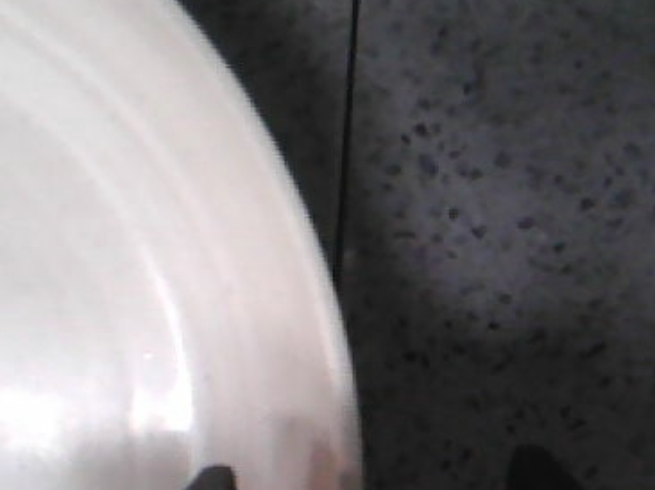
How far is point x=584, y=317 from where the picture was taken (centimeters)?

14.0

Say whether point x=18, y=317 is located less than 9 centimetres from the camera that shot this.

no

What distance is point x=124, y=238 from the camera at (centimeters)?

14.7

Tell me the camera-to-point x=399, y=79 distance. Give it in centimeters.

14.4

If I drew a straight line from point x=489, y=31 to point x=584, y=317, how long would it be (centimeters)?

4.8

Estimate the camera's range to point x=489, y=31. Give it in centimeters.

14.2

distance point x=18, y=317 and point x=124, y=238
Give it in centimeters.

2.3

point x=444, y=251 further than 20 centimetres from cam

no

